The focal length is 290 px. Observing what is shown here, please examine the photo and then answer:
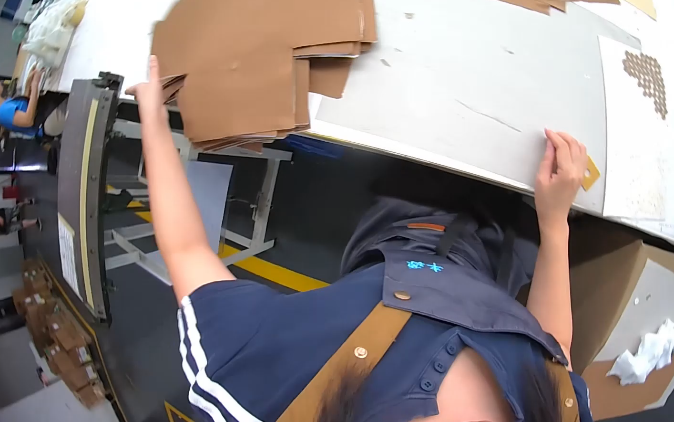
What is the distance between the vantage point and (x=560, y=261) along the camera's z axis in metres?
0.340

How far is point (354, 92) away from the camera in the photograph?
0.429 meters

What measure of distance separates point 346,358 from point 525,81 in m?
0.445

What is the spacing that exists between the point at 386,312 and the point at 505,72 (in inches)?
15.20

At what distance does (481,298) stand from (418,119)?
26.7 cm

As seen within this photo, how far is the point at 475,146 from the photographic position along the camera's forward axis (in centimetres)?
38.9

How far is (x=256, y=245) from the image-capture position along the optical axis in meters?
1.162

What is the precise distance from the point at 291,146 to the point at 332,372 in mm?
1060

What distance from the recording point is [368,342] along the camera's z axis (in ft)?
0.725

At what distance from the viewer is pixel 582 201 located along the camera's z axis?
1.117ft

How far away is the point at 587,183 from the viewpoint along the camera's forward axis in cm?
33.4

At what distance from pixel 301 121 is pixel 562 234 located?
0.437m

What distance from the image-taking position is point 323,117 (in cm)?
44.9

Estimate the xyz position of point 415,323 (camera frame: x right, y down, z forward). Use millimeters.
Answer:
(68, 102, 242)

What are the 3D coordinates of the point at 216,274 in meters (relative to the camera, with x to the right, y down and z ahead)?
(-0.146, 0.078, 0.329)

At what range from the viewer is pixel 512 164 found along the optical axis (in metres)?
0.376

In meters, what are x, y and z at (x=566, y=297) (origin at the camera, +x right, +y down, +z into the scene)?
(0.350, 0.145, 0.340)
